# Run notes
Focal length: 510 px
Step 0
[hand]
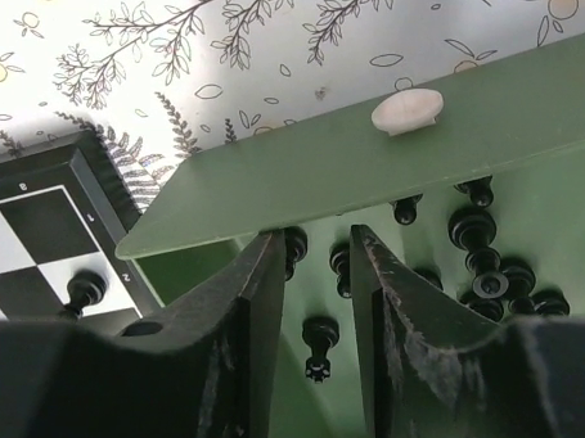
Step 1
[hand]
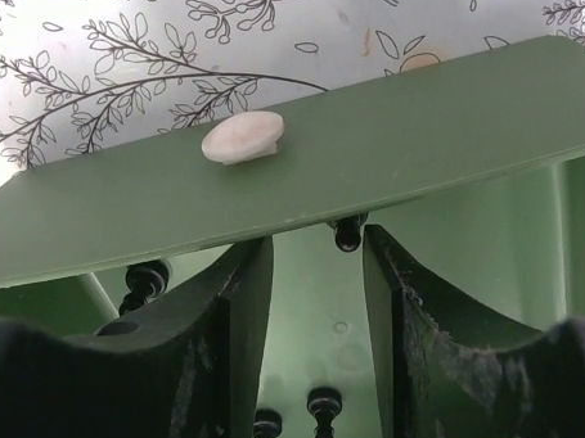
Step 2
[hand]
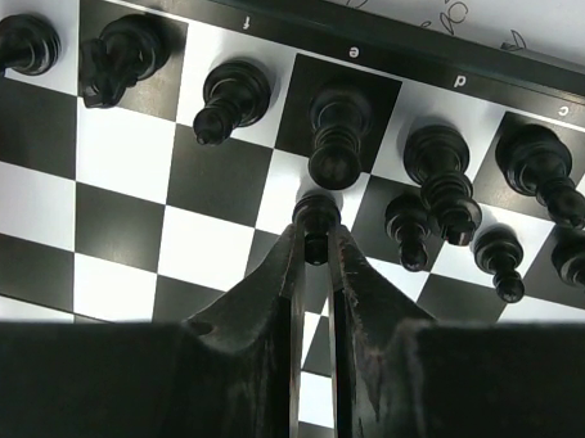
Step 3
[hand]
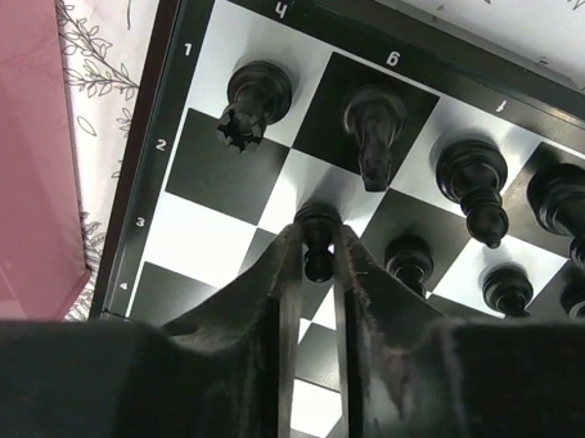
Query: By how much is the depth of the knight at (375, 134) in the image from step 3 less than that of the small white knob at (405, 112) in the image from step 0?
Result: 2.5cm
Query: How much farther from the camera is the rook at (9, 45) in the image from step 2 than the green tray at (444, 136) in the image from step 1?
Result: 2.6cm
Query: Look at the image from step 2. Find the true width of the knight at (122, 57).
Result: 1.6cm
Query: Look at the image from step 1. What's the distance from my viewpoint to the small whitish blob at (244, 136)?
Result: 11.8cm
